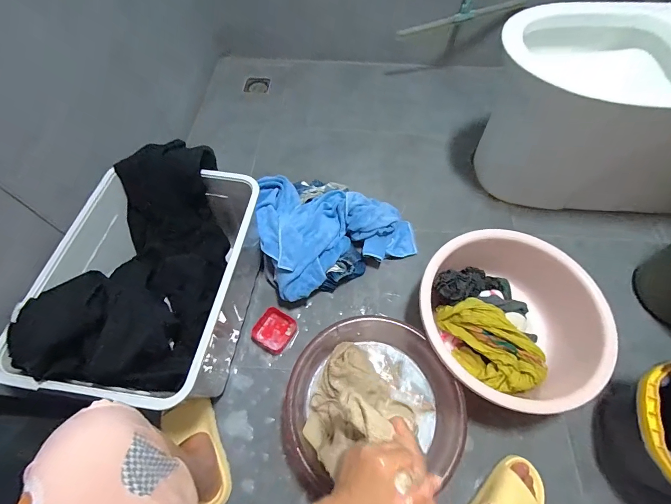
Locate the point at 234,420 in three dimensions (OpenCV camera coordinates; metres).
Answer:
(-0.219, 0.365, 0.712)

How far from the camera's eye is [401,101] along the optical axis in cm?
140.1

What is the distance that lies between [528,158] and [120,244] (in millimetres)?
1080

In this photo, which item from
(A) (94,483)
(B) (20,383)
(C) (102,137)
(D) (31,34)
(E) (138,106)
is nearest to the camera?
(A) (94,483)

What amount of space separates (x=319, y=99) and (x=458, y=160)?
0.620 meters

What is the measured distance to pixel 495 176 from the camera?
3.296 feet

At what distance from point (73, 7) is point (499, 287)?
3.757 ft

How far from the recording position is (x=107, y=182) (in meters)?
0.660

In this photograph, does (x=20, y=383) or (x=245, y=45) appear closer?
(x=20, y=383)

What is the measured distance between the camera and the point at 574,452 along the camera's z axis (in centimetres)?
67.7

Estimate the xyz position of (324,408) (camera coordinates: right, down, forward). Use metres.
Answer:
(-0.023, 0.321, 0.674)

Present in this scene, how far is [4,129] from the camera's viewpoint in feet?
1.816

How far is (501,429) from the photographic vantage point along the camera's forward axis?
713 mm

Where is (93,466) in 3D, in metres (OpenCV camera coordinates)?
(-0.208, 0.185, 0.283)

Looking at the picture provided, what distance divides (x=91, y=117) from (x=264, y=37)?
0.699 m

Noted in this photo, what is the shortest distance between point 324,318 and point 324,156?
1.881 ft

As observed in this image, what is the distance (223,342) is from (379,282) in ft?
1.367

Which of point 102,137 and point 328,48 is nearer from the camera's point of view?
point 102,137

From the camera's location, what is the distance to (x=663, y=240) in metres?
0.876

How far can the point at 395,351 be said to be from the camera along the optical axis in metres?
0.759

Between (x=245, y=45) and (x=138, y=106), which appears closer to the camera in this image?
(x=138, y=106)

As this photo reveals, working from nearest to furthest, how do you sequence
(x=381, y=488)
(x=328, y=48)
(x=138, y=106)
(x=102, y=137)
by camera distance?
(x=381, y=488) → (x=102, y=137) → (x=138, y=106) → (x=328, y=48)

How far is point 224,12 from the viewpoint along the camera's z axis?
40.87 inches
